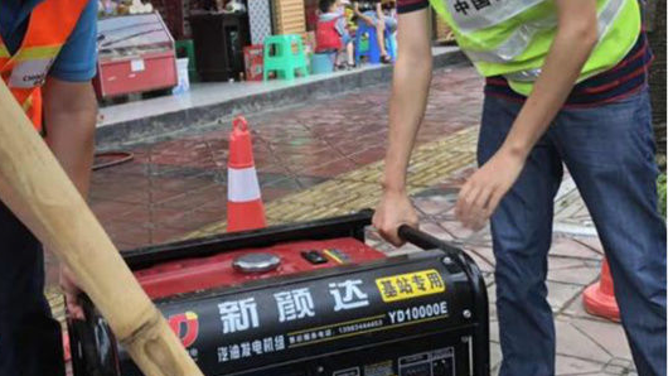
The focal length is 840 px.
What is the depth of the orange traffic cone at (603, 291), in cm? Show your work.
Edges: (603, 259), (617, 322)
Actual size ≈ 27.1 cm
Apparent size = √((617 − 603)² + (322 − 259)²) = 65 px
Depth = focal length × actual size ÷ apparent size = 840 × 27.1 ÷ 65 = 350.2 cm
